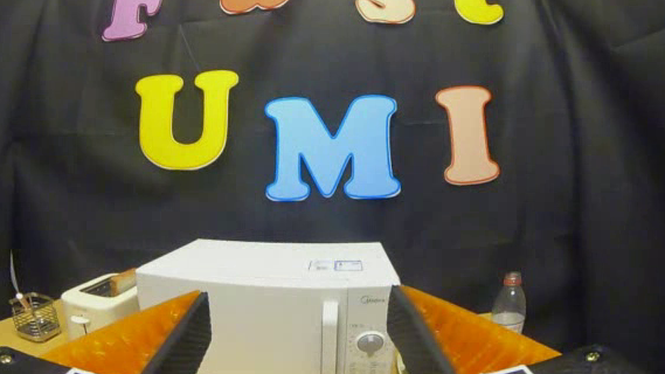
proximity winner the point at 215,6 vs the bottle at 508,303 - the bottle at 508,303
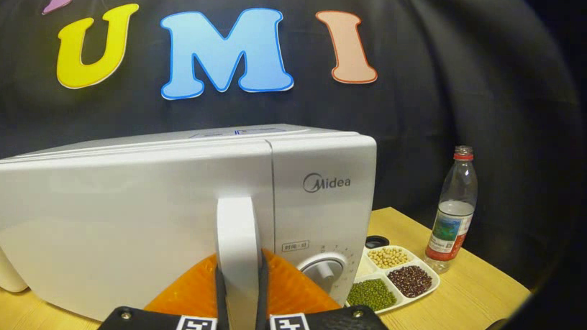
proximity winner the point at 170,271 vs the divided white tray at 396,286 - the point at 170,271
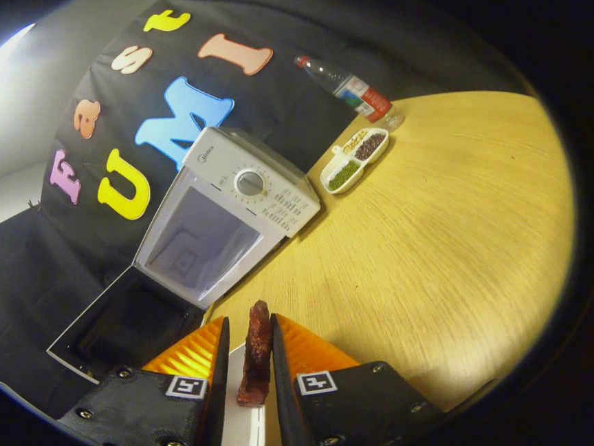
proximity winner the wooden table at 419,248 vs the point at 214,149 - the wooden table at 419,248
